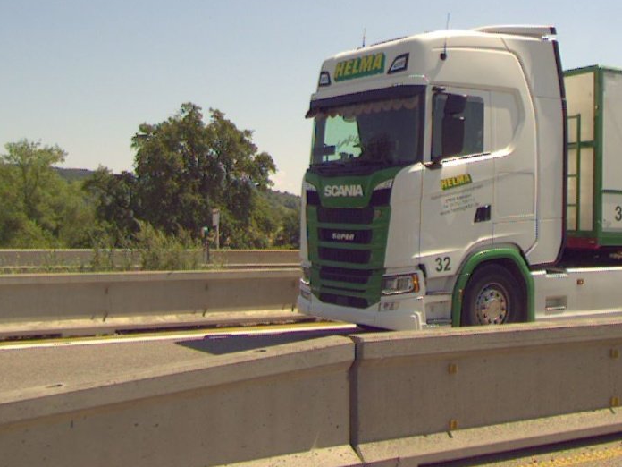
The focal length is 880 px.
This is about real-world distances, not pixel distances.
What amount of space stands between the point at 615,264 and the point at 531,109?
2.52 meters

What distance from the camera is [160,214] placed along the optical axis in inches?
2325

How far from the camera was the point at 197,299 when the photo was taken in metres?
12.6

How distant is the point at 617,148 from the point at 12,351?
8348 millimetres

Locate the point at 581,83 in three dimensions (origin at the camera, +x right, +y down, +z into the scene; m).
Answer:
(3.60, -1.92, 11.70)

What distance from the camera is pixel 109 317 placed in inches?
465

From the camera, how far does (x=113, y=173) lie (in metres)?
64.9

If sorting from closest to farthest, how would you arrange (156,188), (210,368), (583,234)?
(210,368) → (583,234) → (156,188)

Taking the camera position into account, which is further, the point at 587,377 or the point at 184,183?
the point at 184,183

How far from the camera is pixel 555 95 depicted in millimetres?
11480

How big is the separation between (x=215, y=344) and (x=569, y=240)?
481cm

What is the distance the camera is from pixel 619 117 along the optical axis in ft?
40.0

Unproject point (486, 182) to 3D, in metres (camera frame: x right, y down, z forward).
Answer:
(2.14, -0.60, 10.74)

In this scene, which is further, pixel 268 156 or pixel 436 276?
pixel 268 156

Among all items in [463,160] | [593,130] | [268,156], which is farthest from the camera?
[268,156]

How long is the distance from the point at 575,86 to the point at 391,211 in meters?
2.99

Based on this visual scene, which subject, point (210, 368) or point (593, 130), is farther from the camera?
point (593, 130)

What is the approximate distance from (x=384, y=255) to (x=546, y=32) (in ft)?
11.5

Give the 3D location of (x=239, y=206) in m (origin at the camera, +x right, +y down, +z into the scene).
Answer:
(-5.07, -1.87, 61.68)

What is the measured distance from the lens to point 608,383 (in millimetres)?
6306

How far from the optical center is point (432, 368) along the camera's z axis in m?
5.43

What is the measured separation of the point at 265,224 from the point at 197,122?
361 inches

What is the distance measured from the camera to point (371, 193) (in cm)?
1142
